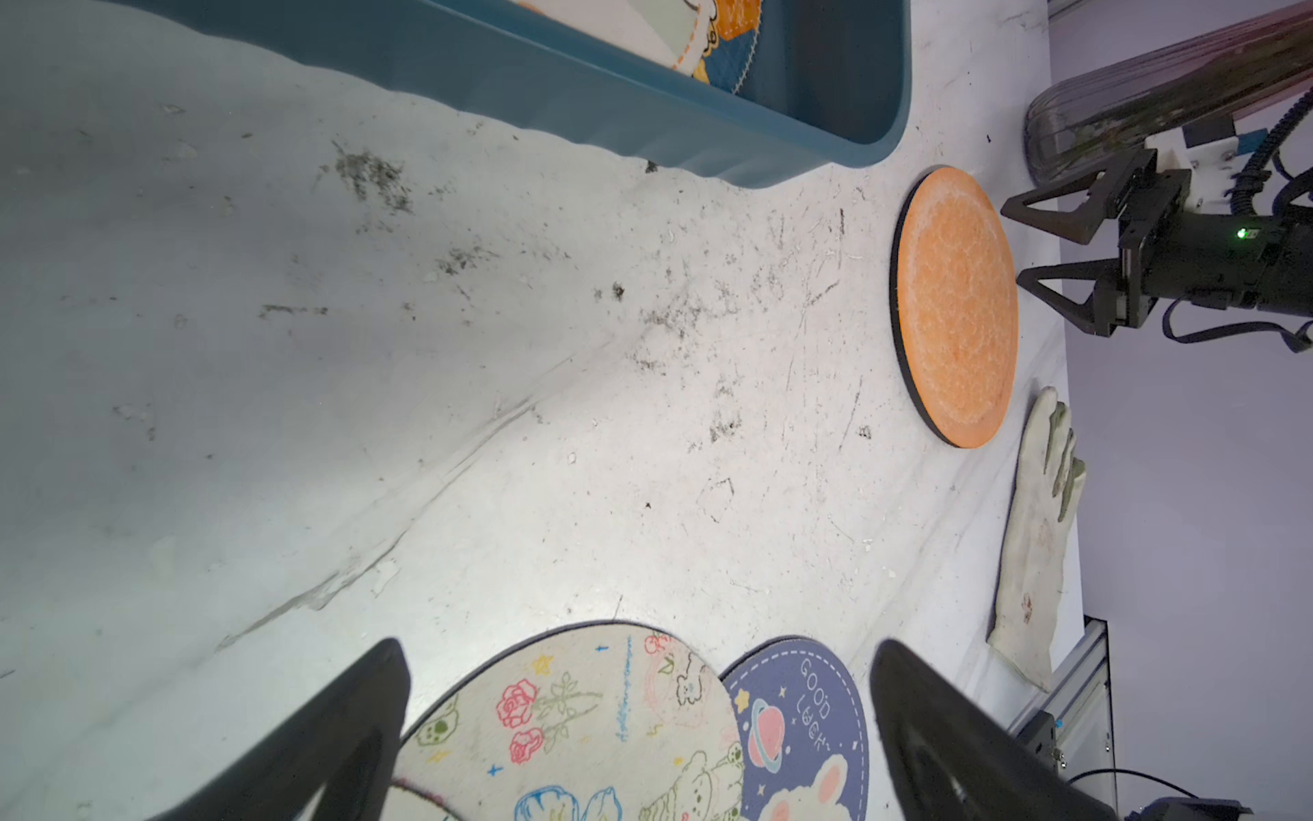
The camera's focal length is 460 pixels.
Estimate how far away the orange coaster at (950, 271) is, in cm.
34.8
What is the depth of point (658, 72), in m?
0.13
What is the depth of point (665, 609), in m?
0.22
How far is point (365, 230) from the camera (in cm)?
15.5
